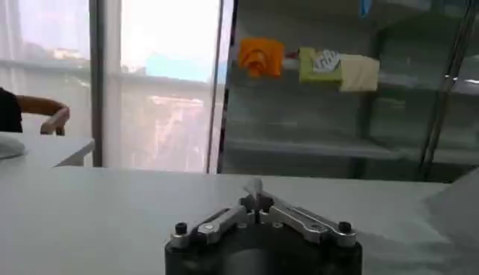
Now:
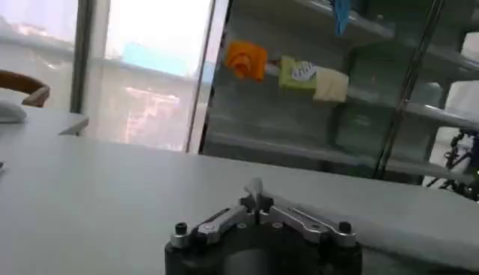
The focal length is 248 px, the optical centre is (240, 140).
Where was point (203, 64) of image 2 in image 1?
[217, 65]
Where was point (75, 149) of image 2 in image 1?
[68, 184]
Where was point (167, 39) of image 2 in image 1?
[178, 45]
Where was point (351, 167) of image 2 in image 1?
[390, 162]
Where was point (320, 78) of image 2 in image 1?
[346, 67]
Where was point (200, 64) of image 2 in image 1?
[214, 65]
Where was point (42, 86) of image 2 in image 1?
[61, 107]
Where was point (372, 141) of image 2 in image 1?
[413, 131]
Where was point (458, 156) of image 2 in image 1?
out of view
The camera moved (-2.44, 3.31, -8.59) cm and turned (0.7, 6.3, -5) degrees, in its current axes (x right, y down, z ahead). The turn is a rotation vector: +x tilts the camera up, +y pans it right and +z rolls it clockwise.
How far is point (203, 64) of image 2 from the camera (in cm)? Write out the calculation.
Match in image 1: (217, 65)
Lens distortion: small
Corrected for the turn = (217, 65) rotated by (-0.7, -6.3, 5) degrees = (196, 64)
Shift in x = 196 - 203 = -7 px, too small to triangulate
Estimated depth ≈ 151.0 cm
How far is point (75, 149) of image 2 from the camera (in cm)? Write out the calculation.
Match in image 1: (68, 184)
Lens distortion: small
Corrected for the turn = (68, 184) rotated by (-0.7, -6.3, 5) degrees = (20, 173)
Shift in x = 20 - 75 = -55 px
Pixels from centre = 20 - 240 = -220 px
Depth = (focal length · move right - pixels from centre · move ahead) / shift = (248 · (-2.44) - (-220) · (-8.59)) / (-55) = (-605.12 - 1889.8) / (-55) = -2494.92 / (-55) = 45.4 cm
